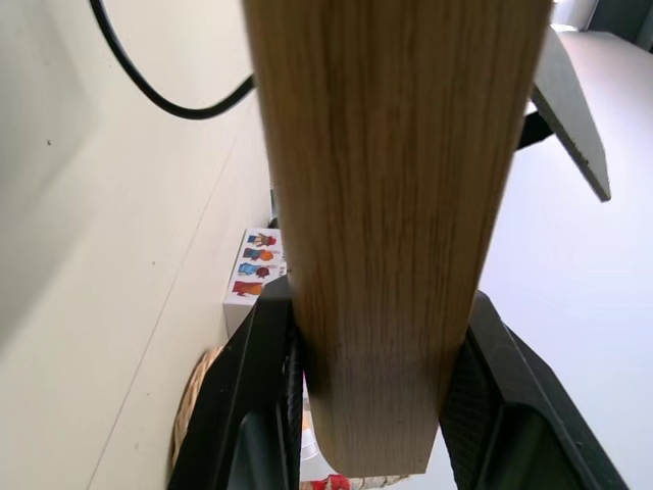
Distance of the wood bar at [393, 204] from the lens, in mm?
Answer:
54 millimetres
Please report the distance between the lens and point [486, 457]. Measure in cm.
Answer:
6.3 centimetres
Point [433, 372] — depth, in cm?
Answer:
7.3 centimetres
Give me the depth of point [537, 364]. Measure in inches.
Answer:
2.5 inches
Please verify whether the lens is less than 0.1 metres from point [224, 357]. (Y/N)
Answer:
Y
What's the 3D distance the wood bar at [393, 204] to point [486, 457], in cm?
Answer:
4.3 centimetres
